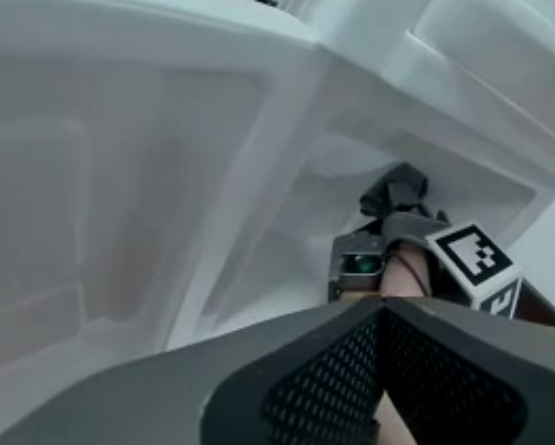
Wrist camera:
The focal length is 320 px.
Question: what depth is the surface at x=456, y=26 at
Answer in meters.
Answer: 0.091 meters

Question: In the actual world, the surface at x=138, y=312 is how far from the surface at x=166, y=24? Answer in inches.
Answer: 8.2 inches

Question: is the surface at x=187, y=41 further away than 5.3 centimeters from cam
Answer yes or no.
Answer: Yes

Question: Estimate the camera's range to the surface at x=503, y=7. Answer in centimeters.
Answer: 7.7 centimeters

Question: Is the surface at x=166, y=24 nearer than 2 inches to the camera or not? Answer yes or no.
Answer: No

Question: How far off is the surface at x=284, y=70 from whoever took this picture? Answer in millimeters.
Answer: 116 millimeters

